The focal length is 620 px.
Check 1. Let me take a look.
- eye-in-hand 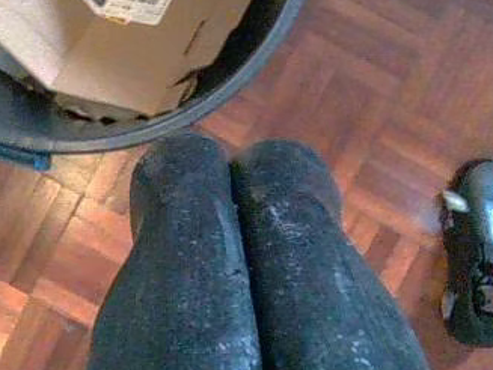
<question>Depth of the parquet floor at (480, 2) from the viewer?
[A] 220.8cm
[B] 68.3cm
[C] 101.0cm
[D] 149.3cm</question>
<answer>[B] 68.3cm</answer>
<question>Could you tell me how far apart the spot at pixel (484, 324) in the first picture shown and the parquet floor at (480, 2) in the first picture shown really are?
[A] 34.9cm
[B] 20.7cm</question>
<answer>[A] 34.9cm</answer>
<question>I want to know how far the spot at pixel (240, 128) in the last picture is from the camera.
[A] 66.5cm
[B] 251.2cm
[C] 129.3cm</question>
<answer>[A] 66.5cm</answer>
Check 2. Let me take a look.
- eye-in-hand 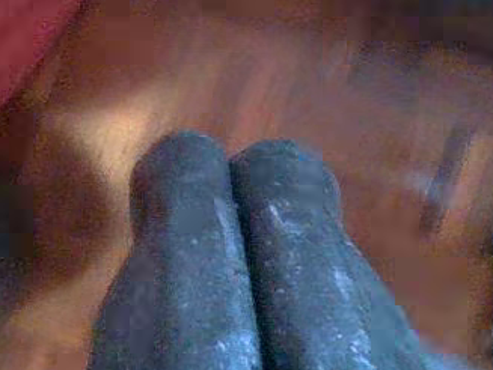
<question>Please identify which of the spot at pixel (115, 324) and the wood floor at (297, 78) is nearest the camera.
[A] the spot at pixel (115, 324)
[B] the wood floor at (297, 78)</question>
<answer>[A] the spot at pixel (115, 324)</answer>
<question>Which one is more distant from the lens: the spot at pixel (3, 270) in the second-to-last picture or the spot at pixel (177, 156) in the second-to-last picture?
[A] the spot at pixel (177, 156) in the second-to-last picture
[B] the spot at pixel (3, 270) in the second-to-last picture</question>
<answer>[B] the spot at pixel (3, 270) in the second-to-last picture</answer>
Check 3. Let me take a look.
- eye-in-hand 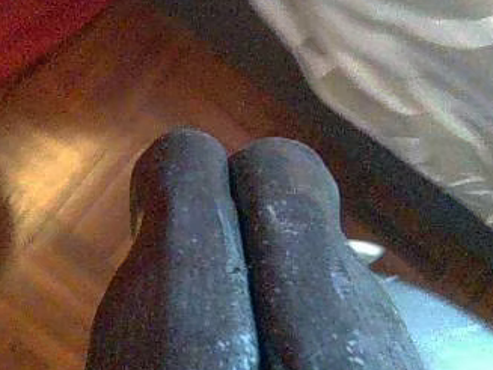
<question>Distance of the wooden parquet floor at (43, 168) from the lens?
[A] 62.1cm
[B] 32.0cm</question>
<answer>[A] 62.1cm</answer>
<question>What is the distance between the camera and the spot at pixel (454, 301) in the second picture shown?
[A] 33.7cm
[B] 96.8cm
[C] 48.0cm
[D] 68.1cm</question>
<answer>[D] 68.1cm</answer>
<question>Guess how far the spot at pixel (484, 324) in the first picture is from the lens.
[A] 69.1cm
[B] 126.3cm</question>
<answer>[A] 69.1cm</answer>
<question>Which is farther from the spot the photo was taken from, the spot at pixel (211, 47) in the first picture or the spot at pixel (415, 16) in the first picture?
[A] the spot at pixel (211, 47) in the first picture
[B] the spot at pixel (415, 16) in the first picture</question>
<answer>[B] the spot at pixel (415, 16) in the first picture</answer>
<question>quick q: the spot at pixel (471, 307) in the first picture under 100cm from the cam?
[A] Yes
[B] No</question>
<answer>[A] Yes</answer>
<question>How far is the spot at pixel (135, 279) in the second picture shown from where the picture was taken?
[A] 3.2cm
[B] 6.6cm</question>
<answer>[B] 6.6cm</answer>
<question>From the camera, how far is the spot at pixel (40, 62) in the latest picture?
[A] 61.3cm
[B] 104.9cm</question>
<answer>[A] 61.3cm</answer>
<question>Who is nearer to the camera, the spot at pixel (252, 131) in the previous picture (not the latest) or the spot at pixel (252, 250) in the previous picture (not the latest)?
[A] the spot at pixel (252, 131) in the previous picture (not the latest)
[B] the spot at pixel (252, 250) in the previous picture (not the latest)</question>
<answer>[B] the spot at pixel (252, 250) in the previous picture (not the latest)</answer>
